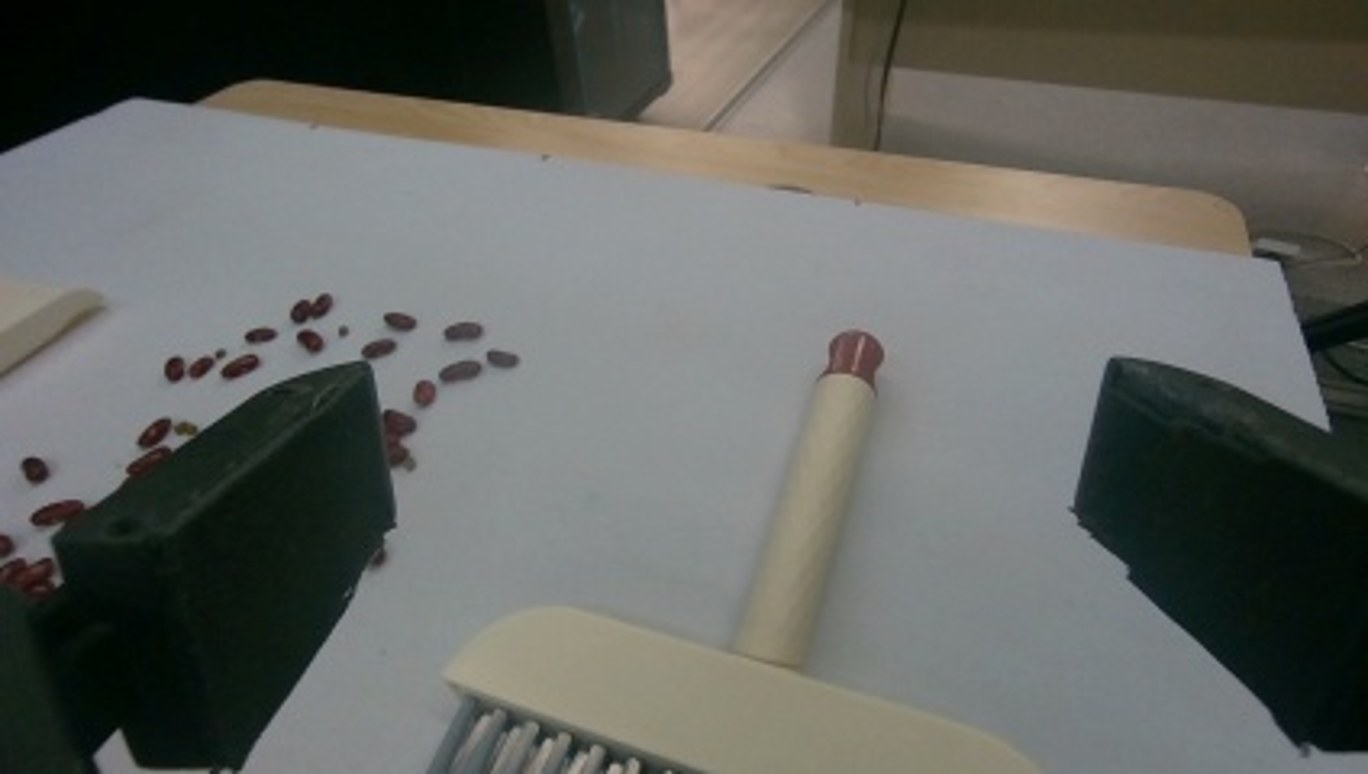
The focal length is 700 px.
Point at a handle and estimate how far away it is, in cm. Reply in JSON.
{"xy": [772, 640], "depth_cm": 19.8}
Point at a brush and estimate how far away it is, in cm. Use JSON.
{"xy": [595, 698], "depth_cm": 18.3}
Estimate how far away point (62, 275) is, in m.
0.387
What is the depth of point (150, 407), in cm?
30.5
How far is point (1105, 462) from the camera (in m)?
0.082
